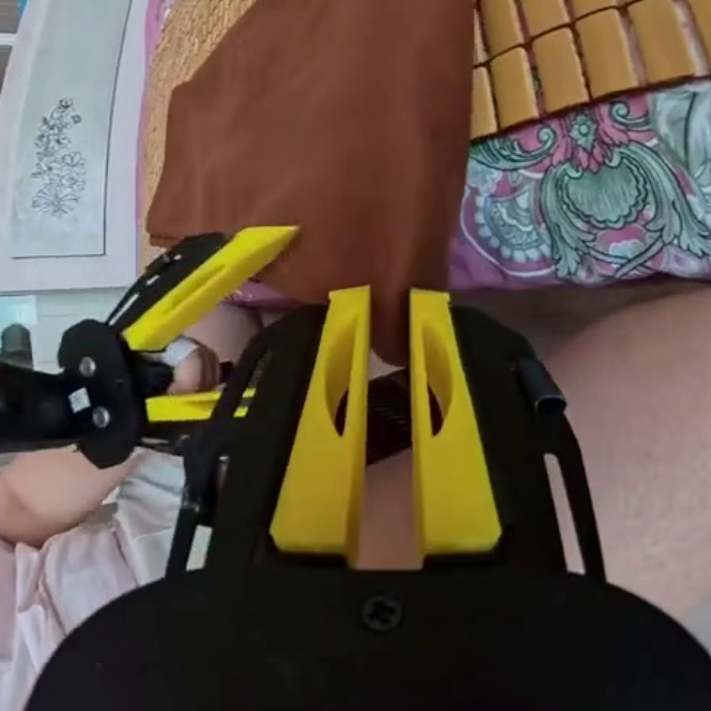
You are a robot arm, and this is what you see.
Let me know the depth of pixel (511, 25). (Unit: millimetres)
Somewhere near 134mm.
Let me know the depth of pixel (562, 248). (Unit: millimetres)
Somewhere near 166mm.
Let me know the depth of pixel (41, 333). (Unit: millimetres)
Somewhere near 1168mm.
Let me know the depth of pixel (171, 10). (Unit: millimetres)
Somewhere near 790mm.
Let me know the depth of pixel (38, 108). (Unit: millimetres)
Somewhere near 932mm.
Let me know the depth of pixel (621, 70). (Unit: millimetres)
Somewhere near 105mm.
